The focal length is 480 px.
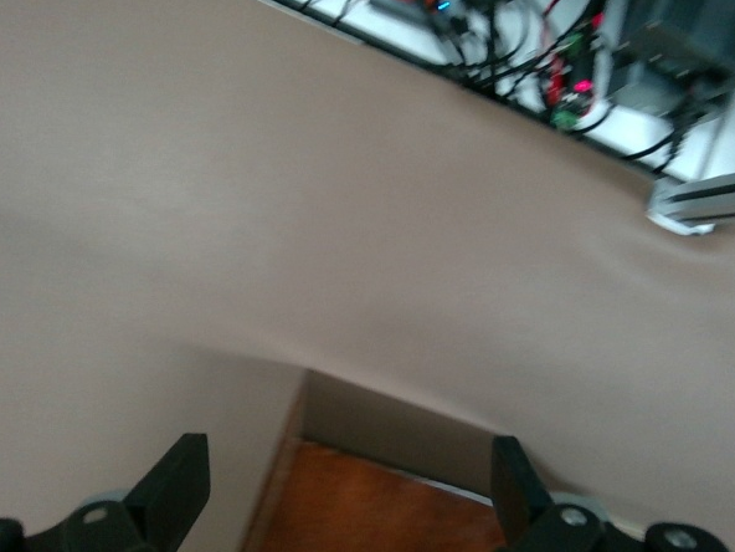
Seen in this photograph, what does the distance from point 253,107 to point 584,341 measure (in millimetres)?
459

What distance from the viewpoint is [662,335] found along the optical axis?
0.567m

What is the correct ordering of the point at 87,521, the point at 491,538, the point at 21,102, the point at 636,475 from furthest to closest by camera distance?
the point at 636,475
the point at 21,102
the point at 491,538
the point at 87,521

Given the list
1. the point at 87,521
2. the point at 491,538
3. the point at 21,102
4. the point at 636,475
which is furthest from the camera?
the point at 636,475

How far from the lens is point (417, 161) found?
1.763 ft

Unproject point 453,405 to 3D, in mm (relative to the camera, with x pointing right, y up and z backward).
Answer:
(99, -148, -545)

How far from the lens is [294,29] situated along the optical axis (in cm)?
52.3

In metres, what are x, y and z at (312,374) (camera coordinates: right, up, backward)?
(-0.060, -0.108, -0.530)

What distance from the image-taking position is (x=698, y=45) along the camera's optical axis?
44.8 centimetres

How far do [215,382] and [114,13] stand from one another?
40.1cm

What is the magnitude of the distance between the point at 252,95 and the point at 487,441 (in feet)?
1.532

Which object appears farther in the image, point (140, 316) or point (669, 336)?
point (669, 336)

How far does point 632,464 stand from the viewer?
0.567 m

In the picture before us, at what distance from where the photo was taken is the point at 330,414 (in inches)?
20.97

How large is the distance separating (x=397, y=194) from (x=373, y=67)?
142mm

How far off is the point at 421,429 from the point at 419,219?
0.777ft

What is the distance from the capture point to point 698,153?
0.565m

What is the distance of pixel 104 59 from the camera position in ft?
1.660

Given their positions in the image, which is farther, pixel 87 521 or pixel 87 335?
pixel 87 335

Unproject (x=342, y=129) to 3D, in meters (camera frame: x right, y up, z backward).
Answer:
(-0.028, 0.160, -0.529)

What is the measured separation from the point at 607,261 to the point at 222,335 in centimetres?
44.8

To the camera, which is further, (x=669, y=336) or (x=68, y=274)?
(x=669, y=336)

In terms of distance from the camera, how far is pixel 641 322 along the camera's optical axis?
0.565 m
